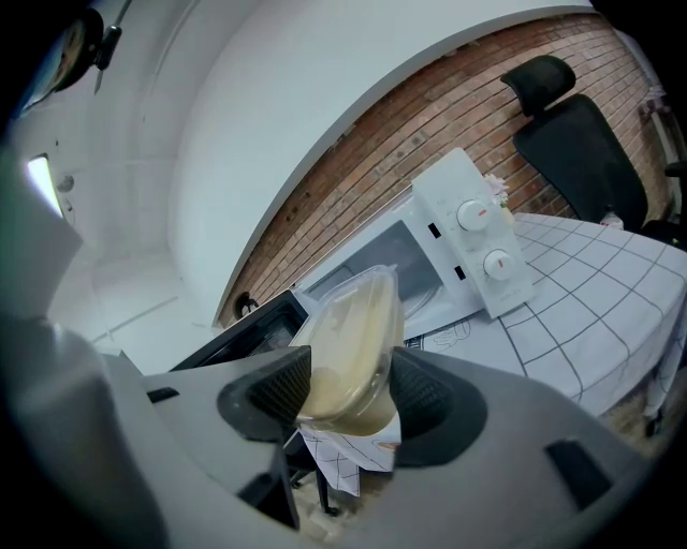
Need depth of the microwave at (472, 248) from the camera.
18 cm
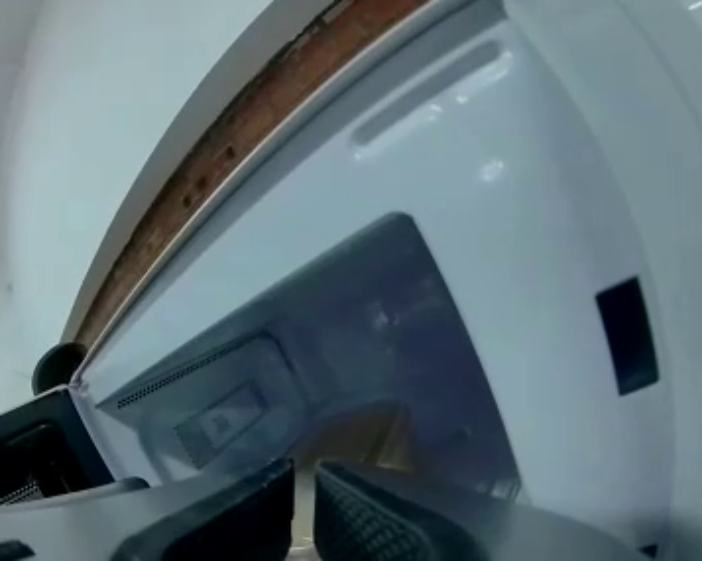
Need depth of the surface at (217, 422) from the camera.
30 cm
